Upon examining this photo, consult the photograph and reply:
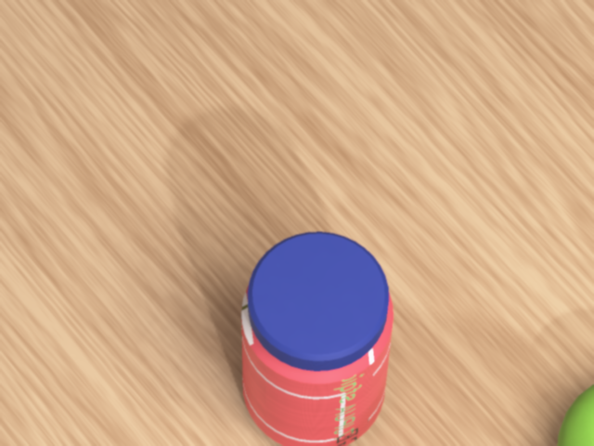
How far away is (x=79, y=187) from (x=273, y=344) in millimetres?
182

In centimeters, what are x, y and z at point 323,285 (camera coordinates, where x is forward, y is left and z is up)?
(106.4, -1.1, -2.5)

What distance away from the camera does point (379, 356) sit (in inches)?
42.28

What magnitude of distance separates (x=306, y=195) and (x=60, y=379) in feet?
0.466

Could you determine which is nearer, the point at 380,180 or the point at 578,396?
the point at 578,396

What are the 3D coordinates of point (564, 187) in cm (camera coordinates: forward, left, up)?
(120.2, -12.3, 1.6)

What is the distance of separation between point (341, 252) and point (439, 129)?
0.161m

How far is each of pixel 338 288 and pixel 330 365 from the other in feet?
0.104

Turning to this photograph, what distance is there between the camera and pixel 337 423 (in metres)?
1.110

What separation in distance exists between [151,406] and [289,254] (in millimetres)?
122

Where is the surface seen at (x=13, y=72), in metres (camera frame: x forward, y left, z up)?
(1.224, 0.132, 0.070)

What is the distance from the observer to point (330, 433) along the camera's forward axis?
1.119 meters

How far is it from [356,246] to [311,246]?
1.9 cm

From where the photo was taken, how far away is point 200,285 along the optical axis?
117.8cm

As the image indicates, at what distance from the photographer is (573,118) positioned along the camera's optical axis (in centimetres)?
121.7

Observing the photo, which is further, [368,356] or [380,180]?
[380,180]

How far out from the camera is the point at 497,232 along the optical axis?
1191 millimetres

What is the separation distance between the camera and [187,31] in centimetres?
123.5

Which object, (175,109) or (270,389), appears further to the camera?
(175,109)

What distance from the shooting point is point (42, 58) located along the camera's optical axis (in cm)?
122.8

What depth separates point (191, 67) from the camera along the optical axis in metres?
1.226
